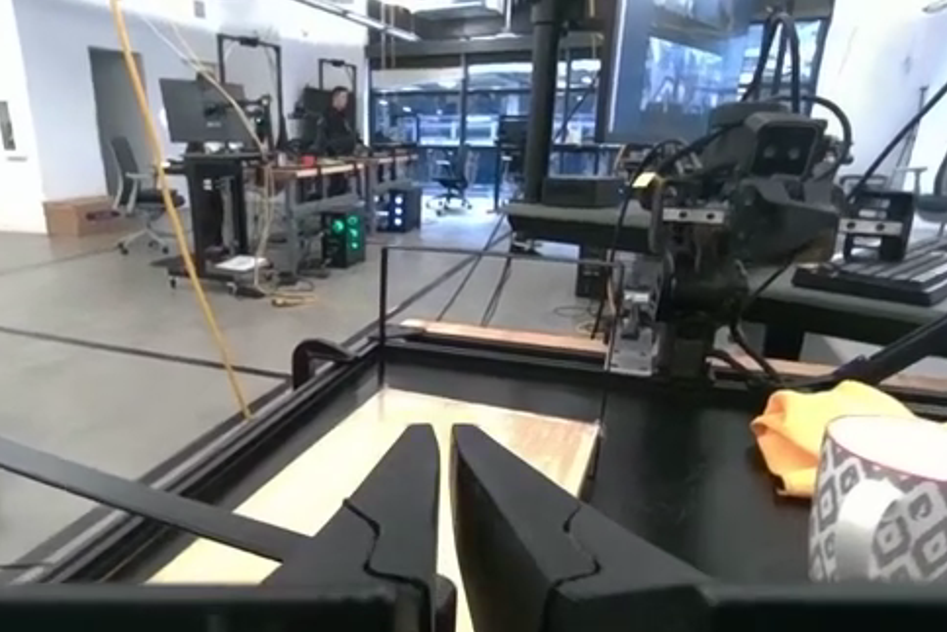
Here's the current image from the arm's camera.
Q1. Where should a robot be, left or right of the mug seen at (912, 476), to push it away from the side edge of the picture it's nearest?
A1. right

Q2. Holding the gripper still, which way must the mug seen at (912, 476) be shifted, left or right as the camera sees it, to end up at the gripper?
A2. left

